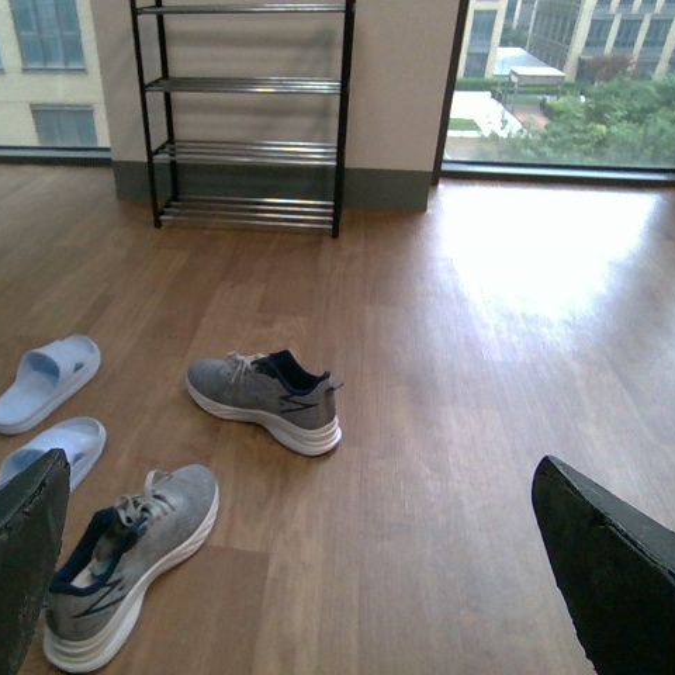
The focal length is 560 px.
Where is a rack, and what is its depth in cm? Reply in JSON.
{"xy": [301, 211], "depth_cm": 169.1}
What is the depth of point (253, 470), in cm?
79.5
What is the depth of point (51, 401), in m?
0.910
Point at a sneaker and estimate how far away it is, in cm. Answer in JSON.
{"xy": [135, 540], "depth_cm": 60.0}
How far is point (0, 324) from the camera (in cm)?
114.5
